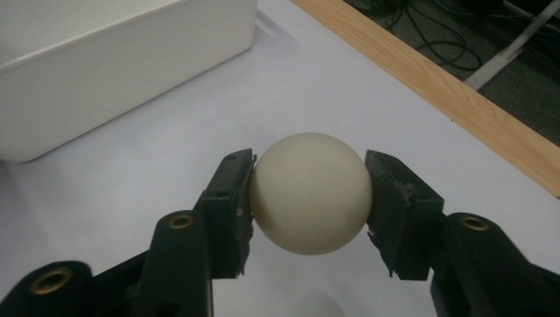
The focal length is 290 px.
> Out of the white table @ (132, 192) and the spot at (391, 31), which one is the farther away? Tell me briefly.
The spot at (391, 31) lies farther out.
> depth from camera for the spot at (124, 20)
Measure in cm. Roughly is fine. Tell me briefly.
The camera is 21 cm from the spot at (124, 20).
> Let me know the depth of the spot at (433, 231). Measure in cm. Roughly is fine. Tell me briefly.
Looks like 7 cm.
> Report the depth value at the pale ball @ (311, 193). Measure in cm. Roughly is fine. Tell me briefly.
That's 8 cm.
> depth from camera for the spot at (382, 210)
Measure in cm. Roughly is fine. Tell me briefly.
It's 8 cm away.
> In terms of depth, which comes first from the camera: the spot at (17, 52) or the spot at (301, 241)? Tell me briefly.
the spot at (301, 241)
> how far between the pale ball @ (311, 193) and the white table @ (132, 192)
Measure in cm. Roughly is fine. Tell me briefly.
My estimate is 21 cm.
